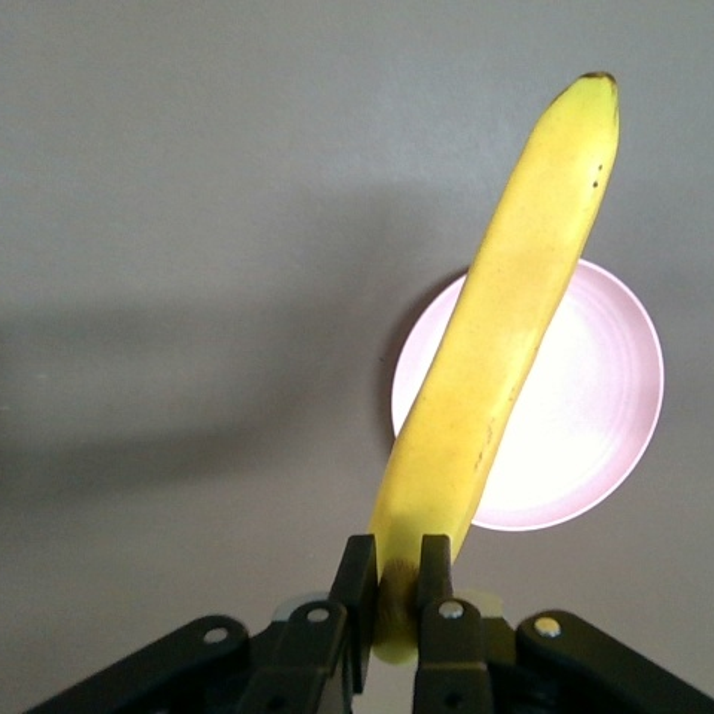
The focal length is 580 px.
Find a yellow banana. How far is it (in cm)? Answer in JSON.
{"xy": [533, 241], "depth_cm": 14.6}
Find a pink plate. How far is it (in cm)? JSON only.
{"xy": [583, 420], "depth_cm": 41.6}
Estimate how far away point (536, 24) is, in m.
0.36
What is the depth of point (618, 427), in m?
0.42
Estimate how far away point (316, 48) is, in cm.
33.8
